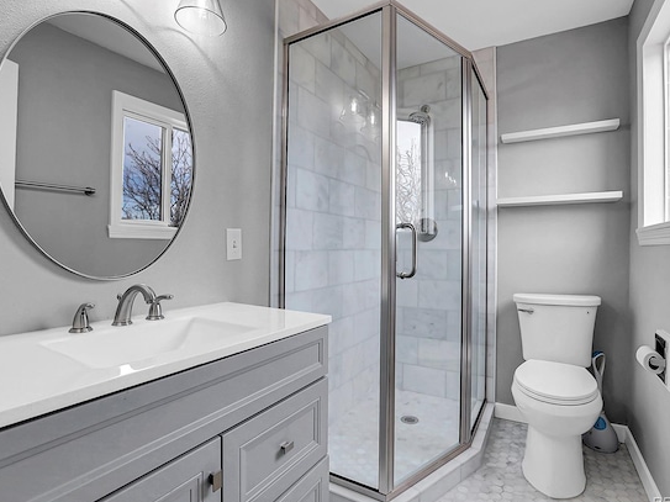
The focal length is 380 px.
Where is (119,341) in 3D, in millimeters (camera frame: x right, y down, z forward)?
(-585, 244, 1047)

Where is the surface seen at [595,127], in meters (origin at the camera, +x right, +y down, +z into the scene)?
(1.52, -0.72, 2.23)

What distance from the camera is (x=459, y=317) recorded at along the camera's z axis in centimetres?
207

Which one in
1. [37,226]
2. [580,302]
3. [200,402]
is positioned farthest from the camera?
[580,302]

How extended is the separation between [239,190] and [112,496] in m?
1.17

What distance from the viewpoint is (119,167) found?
1192mm

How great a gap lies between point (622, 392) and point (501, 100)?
196cm

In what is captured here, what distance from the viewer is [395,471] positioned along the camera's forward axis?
1586 millimetres

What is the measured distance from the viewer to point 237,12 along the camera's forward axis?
5.22ft

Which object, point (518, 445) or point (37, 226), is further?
point (518, 445)

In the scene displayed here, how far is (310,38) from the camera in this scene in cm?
182

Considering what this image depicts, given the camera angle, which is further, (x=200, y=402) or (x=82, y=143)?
(x=82, y=143)

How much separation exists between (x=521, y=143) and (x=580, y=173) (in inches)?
15.6

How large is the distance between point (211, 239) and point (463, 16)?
1974mm

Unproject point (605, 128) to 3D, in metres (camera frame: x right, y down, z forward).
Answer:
(1.58, -0.71, 2.23)

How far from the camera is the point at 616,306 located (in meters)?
2.27

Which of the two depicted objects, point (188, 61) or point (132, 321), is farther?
point (188, 61)

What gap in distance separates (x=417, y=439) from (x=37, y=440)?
5.43 feet

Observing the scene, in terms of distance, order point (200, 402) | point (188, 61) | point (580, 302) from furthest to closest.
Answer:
point (580, 302) > point (188, 61) > point (200, 402)

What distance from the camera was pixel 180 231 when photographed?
1.37 m

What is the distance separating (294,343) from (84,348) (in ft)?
1.73

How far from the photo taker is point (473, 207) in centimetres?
217

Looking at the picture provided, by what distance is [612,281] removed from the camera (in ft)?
7.45
